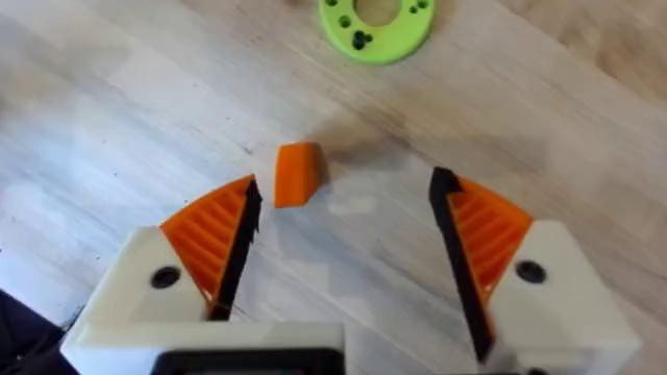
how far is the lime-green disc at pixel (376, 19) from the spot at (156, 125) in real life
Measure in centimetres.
21.0
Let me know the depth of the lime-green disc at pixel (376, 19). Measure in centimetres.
31.6
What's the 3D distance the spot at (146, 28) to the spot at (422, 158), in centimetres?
26.6
